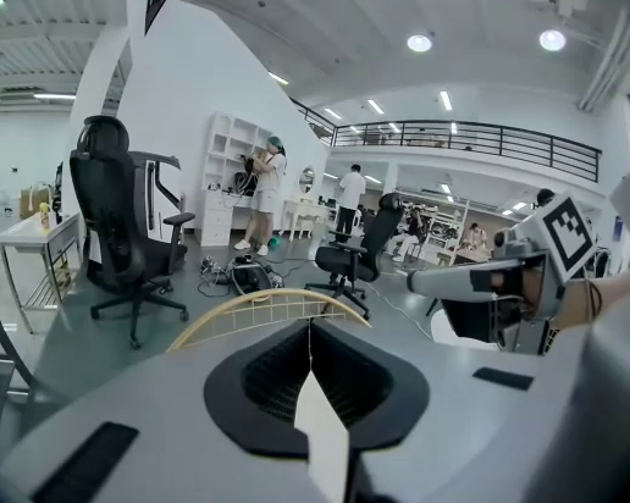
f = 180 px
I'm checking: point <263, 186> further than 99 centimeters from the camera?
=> yes
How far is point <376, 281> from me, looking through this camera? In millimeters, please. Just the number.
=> 2386
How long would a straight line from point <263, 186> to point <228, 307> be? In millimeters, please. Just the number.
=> 2204
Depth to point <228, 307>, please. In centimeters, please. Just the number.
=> 29.0
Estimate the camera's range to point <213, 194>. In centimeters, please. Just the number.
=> 203.2
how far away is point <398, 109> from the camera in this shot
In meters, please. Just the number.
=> 5.575
